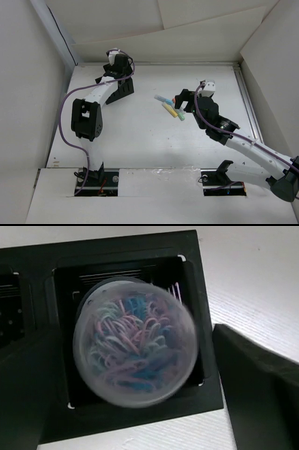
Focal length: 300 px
From the end effector fingertips to the slotted plastic organizer box at pixel [131, 251] it is 1.8 inches.
